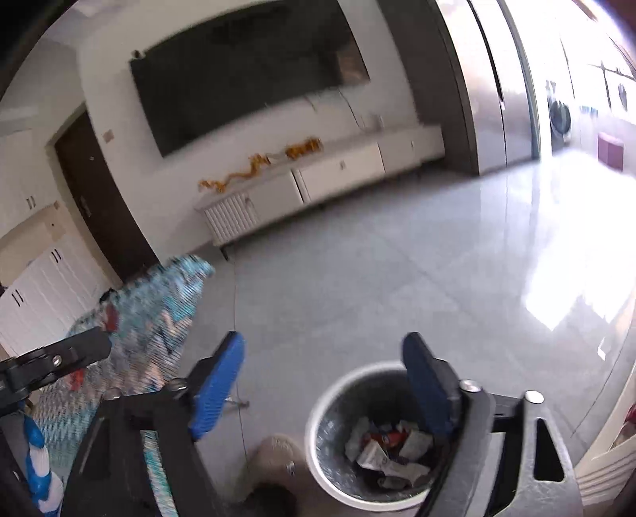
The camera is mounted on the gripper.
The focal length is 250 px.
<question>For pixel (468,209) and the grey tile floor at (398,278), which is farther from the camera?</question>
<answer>pixel (468,209)</answer>
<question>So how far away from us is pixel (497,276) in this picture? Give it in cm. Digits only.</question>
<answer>73.9</answer>
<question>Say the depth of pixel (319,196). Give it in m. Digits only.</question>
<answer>1.517</answer>
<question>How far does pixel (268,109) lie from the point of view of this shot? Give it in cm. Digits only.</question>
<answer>137.1</answer>
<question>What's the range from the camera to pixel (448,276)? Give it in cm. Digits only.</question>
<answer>82.9</answer>
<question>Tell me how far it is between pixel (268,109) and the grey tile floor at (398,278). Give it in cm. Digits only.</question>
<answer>138.1</answer>
